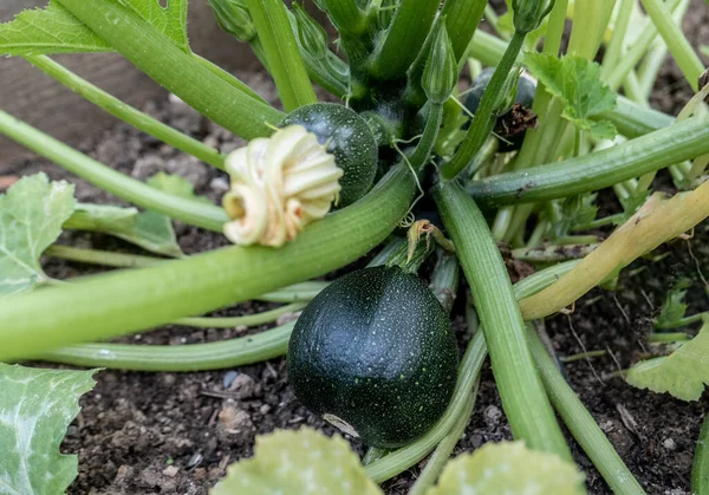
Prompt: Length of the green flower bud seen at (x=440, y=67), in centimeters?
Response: It's 4.3cm long.

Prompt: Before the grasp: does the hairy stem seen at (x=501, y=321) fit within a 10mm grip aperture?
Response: No

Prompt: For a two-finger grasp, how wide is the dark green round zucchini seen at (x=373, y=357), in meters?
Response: It measures about 0.094m.

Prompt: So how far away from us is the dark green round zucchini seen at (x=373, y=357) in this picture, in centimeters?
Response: It's roughly 61.6cm from the lens.

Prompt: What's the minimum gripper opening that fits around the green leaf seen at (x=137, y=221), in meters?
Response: Around 0.053m, I'd say.

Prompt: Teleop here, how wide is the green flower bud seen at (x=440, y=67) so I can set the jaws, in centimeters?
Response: Looks like 1.7cm.

